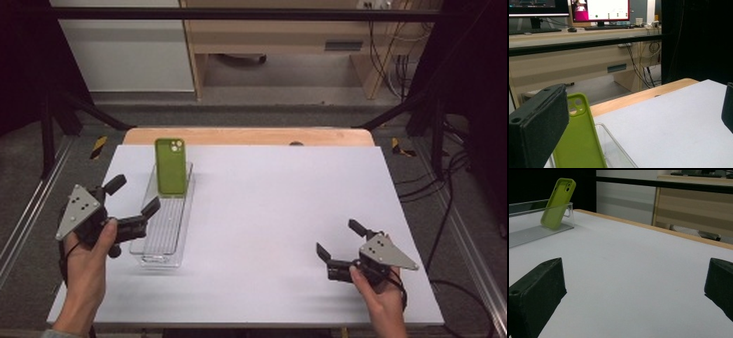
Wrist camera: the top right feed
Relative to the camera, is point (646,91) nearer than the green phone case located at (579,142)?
No

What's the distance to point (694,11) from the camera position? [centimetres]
144.8 centimetres

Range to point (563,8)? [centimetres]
164.4 centimetres

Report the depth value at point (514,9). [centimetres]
146.6 centimetres

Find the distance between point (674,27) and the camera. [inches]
59.1 inches

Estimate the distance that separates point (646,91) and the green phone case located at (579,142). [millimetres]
413 millimetres

